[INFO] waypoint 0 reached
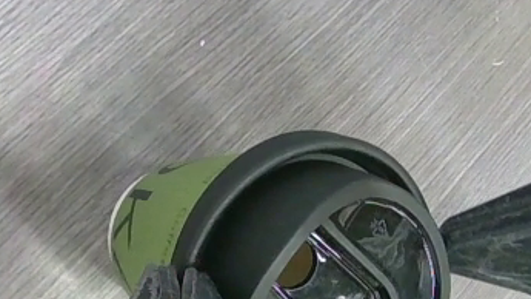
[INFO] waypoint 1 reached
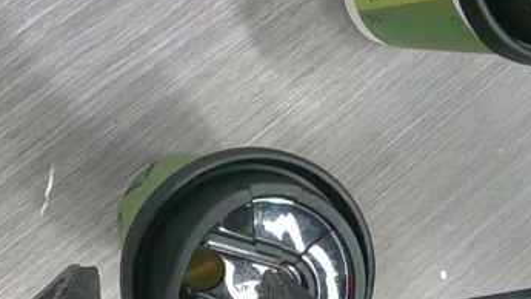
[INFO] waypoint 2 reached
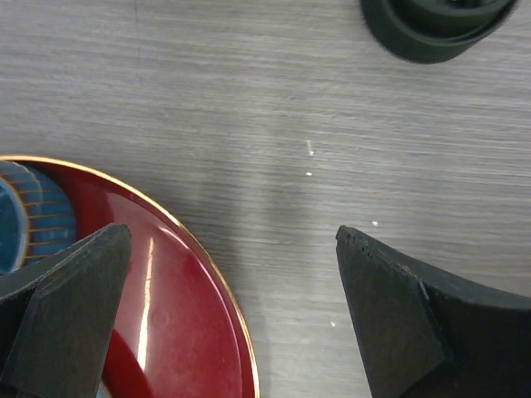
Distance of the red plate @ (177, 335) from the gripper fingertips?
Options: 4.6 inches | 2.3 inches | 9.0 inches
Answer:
4.6 inches
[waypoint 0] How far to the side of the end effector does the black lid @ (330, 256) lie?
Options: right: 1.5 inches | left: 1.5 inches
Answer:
right: 1.5 inches
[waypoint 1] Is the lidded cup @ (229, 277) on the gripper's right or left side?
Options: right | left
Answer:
right
